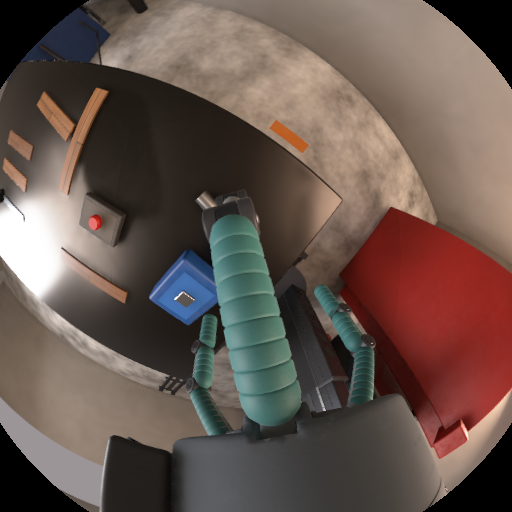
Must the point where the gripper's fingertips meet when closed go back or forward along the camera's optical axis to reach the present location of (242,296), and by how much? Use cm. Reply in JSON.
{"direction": "back", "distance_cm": 13.1}

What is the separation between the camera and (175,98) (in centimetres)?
24.8

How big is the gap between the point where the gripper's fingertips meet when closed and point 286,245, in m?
0.263

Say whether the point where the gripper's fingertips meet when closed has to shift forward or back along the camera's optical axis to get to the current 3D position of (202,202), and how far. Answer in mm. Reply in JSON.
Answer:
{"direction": "forward", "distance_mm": 155}

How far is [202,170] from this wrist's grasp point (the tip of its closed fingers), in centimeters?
26.8

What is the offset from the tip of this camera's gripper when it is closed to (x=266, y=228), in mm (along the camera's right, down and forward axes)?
(22, -82, 225)

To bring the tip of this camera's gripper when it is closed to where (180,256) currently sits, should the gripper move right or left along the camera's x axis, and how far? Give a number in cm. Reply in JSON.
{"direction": "left", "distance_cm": 17.4}

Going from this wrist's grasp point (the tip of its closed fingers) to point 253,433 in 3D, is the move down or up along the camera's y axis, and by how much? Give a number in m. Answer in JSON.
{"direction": "down", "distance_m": 0.020}

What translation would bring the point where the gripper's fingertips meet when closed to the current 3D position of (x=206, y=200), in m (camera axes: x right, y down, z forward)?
(-0.095, -0.127, 0.155)

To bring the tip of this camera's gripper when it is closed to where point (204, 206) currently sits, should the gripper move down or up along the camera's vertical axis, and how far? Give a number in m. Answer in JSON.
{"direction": "up", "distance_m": 0.116}

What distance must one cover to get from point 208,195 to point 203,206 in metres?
0.023

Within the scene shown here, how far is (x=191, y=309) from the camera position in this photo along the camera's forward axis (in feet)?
1.335

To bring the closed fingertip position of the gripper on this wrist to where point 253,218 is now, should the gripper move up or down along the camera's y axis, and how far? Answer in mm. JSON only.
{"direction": "up", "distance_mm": 34}

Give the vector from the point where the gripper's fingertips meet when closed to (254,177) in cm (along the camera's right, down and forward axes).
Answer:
(-0.4, -17.9, 17.2)

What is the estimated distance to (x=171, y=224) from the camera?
0.369m

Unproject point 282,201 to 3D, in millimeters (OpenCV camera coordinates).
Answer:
(56, -115, 376)

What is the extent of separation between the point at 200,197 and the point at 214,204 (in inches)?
1.20

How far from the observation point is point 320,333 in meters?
0.753

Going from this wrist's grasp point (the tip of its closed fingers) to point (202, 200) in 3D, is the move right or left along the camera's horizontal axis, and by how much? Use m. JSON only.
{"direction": "left", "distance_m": 0.102}
